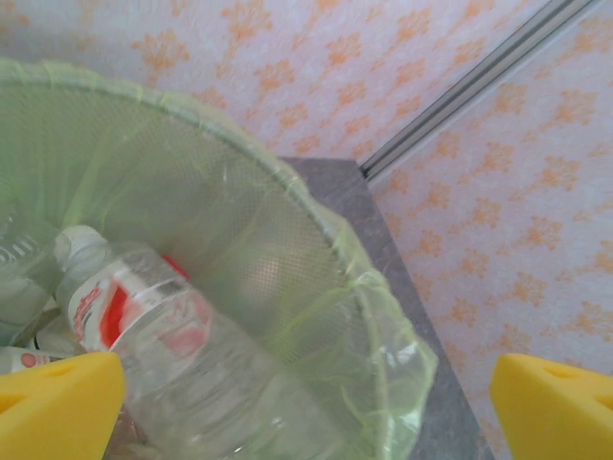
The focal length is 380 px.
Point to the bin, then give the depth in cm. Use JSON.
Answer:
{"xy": [288, 241], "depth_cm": 23.4}

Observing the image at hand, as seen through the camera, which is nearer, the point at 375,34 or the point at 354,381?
the point at 354,381

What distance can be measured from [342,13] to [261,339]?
1.203ft

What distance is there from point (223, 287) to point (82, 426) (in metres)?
0.21

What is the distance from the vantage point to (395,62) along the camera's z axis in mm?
536

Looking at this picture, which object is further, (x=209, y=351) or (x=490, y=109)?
(x=490, y=109)

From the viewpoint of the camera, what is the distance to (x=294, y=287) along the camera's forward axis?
241mm

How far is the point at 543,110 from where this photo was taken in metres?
0.56

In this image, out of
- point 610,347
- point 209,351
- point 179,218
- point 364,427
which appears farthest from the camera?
point 610,347

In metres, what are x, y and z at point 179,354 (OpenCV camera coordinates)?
(-0.064, 0.064, 0.196)

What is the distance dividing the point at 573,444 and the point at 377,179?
2.511ft

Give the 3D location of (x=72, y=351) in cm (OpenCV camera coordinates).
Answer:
(-15.3, 8.0, 24.8)

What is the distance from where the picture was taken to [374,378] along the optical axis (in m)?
0.19

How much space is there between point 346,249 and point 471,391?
61.2cm

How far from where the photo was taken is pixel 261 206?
0.23m

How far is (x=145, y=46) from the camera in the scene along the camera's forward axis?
37.4cm

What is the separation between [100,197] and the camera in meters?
0.24

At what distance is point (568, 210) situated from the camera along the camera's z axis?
0.55 m
